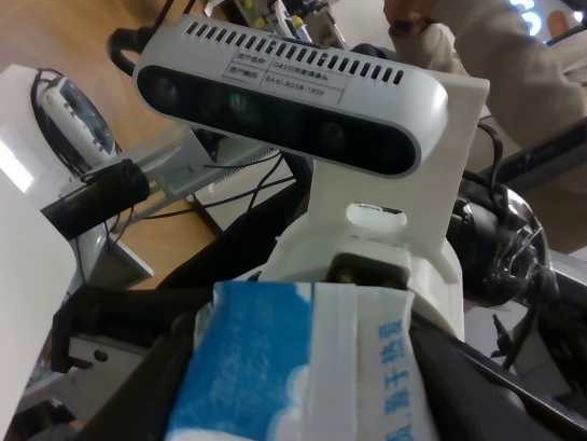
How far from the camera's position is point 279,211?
1.004 metres

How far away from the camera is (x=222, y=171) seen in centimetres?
107.3

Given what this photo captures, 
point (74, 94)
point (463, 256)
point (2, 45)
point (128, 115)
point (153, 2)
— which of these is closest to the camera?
point (463, 256)

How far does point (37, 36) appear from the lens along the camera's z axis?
7.746 feet

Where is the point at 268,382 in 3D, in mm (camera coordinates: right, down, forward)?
(-4, 23, 95)

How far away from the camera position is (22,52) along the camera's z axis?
7.279 feet

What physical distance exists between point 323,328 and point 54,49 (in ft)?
8.443

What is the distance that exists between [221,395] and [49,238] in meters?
0.649

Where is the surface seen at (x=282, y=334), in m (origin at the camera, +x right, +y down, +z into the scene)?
(-0.002, 0.018, 0.103)

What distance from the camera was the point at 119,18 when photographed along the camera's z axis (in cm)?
315.2

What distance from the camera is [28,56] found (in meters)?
2.245

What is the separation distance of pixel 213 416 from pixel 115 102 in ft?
9.088

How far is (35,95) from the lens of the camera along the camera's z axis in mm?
1213

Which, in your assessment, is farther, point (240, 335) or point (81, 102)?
point (81, 102)

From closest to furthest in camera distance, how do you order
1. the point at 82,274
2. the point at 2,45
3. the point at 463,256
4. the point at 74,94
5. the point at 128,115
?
the point at 463,256 → the point at 82,274 → the point at 74,94 → the point at 2,45 → the point at 128,115

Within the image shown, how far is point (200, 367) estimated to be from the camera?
0.099 meters

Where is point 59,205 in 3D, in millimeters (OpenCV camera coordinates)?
(-371, -24, 1041)

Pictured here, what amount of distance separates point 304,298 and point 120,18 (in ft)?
10.904

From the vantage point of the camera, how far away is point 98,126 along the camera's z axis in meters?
1.301

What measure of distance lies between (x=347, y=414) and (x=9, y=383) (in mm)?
530

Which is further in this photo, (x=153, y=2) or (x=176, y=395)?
(x=153, y=2)

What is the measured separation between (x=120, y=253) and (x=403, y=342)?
1418 mm
